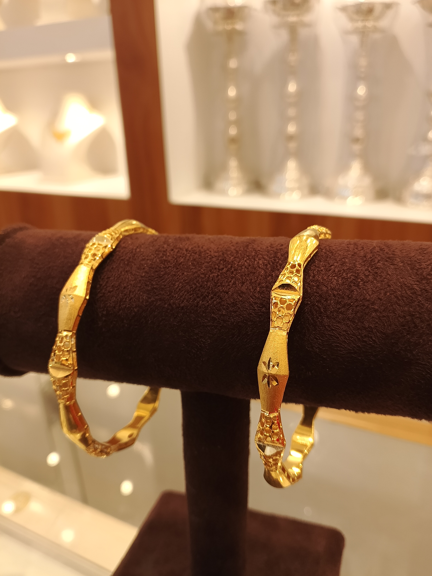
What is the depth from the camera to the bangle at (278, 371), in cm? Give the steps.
Opposite edges: (299, 232), (280, 486)
Real span across the line of sight ≈ 6.9 cm
Span in pixels = √((299 − 280)² + (486 − 232)²) = 255 px
Focal length ≈ 450 px
Distance from the camera = focal length × real span / span in pixels = 450 × 6.9 / 255 = 12.2 cm
